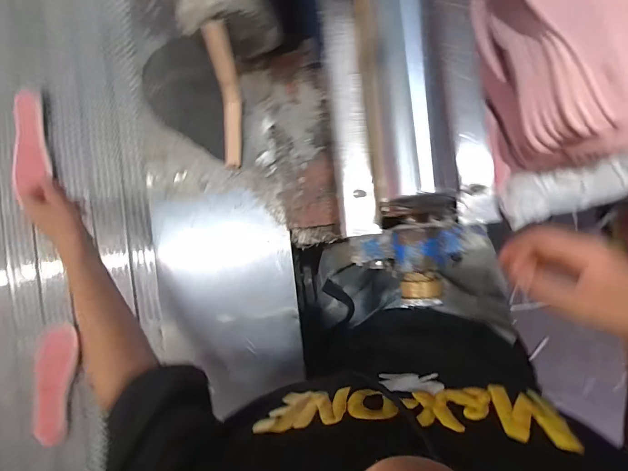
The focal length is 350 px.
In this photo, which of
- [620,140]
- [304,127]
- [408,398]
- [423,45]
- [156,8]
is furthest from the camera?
[156,8]

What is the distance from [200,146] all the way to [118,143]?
0.600 ft

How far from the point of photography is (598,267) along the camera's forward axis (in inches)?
11.81

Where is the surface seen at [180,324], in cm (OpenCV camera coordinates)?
(-24.3, 16.2, 62.8)

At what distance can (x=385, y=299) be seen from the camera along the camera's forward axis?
26.30 inches

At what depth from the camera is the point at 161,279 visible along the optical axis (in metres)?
0.640

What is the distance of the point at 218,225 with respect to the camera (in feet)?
2.036

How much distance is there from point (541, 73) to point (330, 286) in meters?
0.447

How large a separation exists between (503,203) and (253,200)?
401 millimetres

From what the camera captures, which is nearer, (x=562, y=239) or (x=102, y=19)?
(x=562, y=239)

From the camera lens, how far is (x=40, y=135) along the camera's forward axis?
695 mm

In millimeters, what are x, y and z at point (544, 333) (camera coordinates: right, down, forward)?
(818, 346, 1231)

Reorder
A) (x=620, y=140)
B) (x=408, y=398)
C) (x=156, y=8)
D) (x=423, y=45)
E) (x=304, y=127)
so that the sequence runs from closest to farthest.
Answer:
(x=423, y=45) < (x=408, y=398) < (x=620, y=140) < (x=304, y=127) < (x=156, y=8)

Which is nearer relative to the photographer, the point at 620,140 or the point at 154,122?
the point at 620,140

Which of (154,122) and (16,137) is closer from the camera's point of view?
(154,122)

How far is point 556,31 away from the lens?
364mm

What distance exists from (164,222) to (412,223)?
0.482m

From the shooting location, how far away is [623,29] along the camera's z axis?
393mm

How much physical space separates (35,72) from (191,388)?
707 millimetres

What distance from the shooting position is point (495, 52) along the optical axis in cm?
44.2

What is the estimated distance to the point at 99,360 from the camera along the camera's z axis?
68.0cm

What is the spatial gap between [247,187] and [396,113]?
16.11 inches

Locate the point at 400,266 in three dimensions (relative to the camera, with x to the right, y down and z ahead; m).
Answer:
(0.075, 0.026, 0.299)
